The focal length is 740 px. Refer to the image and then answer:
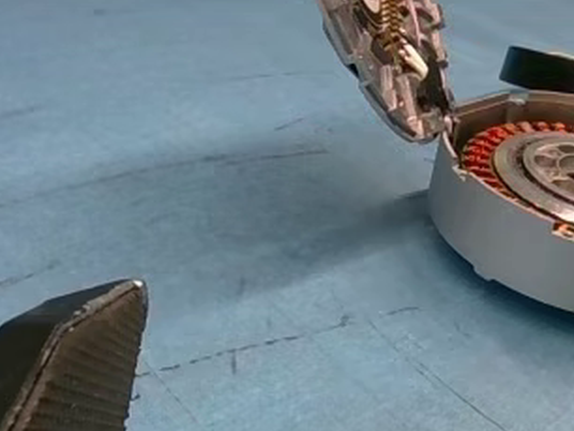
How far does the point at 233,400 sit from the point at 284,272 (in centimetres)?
5.0

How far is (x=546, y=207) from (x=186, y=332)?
101mm

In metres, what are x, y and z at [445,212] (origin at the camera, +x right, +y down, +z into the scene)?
(0.046, -0.001, 0.213)

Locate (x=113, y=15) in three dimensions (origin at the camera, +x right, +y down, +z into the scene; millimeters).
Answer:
(-85, -99, 373)

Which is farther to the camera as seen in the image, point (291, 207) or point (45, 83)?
point (45, 83)

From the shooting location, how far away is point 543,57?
283 mm

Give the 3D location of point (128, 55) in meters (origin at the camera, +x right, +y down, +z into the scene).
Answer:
(-0.070, -0.071, 0.332)

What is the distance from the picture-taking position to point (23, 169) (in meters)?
0.24

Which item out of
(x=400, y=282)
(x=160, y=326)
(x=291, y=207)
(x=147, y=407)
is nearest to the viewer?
(x=147, y=407)

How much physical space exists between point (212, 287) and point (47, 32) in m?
0.20

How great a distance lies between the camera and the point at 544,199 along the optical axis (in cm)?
19.9

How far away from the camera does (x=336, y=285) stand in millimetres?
204

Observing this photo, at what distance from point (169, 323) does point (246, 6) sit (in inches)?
10.55

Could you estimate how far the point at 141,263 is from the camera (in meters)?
0.20

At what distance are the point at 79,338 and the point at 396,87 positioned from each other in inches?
5.21

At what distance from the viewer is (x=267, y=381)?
0.558 feet

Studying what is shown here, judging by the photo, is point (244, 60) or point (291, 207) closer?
point (291, 207)

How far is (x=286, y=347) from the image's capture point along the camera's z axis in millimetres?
181

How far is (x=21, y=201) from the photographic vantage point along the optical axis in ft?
0.73

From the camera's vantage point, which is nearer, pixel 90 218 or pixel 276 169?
pixel 90 218

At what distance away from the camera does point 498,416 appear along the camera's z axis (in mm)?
167

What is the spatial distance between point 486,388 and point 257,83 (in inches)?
7.33

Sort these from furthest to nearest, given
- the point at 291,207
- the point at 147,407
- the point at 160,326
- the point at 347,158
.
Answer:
the point at 347,158 > the point at 291,207 > the point at 160,326 > the point at 147,407
